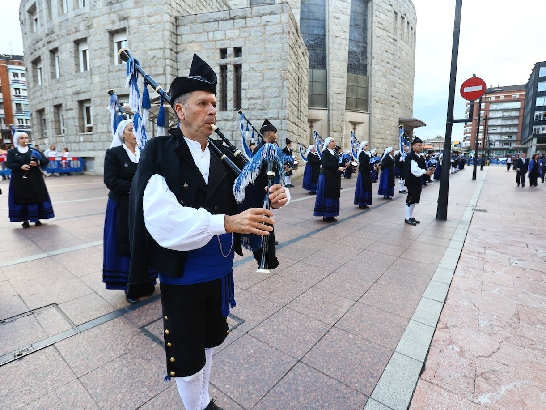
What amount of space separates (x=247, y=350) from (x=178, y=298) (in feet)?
3.89

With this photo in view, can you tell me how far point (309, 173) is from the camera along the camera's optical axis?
11.8 m

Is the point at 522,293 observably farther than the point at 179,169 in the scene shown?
Yes

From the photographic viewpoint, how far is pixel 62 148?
20.3m

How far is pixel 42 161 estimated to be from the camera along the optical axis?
6.32 m

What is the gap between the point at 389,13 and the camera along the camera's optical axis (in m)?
26.4

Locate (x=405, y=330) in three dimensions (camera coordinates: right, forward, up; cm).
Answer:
(124, 271, -117)

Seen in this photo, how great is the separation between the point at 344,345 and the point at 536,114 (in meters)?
81.8

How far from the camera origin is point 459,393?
6.55 ft

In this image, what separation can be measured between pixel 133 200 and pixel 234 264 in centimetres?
303

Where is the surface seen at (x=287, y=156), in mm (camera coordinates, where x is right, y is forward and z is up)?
(482, 9597, 1570)

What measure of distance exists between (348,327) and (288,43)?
13885 millimetres

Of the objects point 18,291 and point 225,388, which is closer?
point 225,388

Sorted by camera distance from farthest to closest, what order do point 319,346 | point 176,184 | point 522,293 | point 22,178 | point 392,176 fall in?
point 392,176 → point 22,178 → point 522,293 → point 319,346 → point 176,184

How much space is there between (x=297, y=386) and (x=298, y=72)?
17.3 metres

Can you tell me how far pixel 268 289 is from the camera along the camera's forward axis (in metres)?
3.51

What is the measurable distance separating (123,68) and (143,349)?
58.2 ft

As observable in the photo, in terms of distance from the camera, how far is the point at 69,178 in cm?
1717

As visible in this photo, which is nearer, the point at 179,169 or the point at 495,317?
the point at 179,169

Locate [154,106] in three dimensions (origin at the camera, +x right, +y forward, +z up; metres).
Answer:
(-5.96, 15.15, 4.98)

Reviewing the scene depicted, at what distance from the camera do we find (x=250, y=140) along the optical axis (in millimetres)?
14109

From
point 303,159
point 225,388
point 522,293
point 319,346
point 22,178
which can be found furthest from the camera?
point 303,159

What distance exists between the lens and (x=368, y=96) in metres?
26.7
